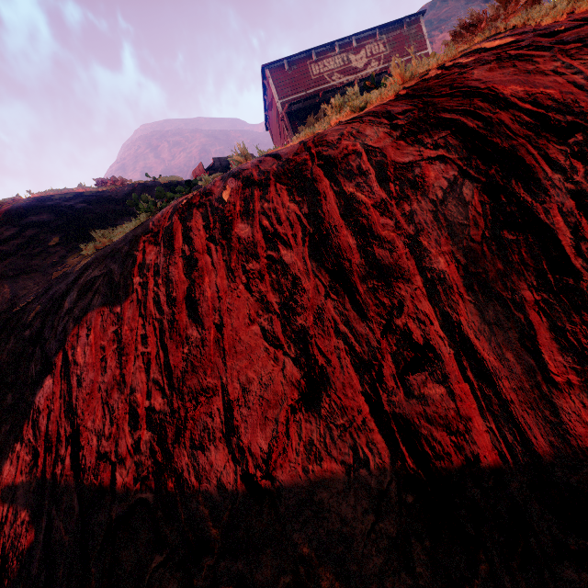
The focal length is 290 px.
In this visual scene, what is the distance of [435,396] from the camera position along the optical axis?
6.75 ft

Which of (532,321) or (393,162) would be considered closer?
(532,321)

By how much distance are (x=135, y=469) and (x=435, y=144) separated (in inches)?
151

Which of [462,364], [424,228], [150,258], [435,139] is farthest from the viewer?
[150,258]

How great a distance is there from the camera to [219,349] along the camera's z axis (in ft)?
8.65

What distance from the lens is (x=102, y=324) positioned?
3.53 m

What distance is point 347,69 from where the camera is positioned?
17.9 meters

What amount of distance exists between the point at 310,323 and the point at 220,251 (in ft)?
4.10

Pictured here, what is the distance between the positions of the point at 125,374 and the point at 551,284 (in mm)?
3799

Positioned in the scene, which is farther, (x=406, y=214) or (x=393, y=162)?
(x=393, y=162)

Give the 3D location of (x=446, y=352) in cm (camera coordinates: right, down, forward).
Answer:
(107, 41, 206)

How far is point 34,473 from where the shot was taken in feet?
11.0

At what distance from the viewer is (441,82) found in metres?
3.27

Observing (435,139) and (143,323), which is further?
(143,323)

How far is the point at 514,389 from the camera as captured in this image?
1.97 metres

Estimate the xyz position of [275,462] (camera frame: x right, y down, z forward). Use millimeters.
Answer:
(-140, 1249, 2178)

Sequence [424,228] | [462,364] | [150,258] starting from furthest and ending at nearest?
[150,258] > [424,228] > [462,364]

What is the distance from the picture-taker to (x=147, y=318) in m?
3.15

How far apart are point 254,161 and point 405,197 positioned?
72.7 inches

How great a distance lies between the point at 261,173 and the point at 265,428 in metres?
2.44

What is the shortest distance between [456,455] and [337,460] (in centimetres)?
79

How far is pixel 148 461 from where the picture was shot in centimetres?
258

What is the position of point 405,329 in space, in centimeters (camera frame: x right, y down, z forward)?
(83, 26, 219)
